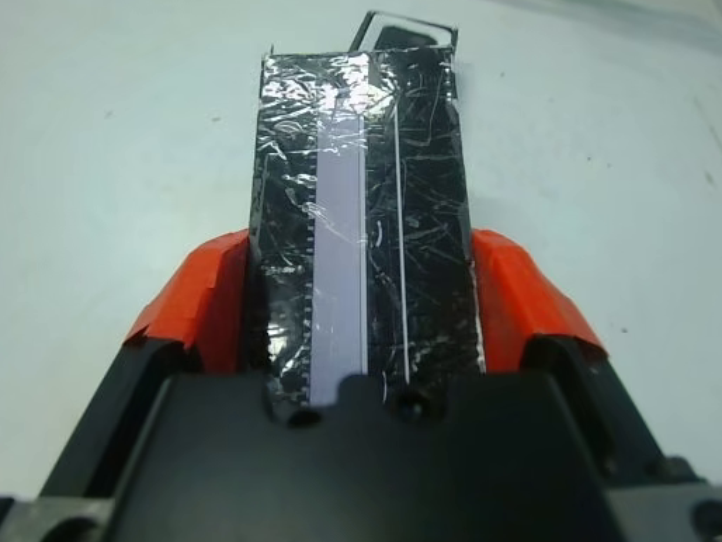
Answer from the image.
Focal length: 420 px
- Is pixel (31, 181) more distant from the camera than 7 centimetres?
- yes
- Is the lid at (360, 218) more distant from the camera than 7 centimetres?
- yes
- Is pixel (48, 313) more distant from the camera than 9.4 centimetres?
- yes
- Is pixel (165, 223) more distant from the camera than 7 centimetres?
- yes
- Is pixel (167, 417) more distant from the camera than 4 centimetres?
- yes
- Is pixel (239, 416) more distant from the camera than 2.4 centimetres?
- yes
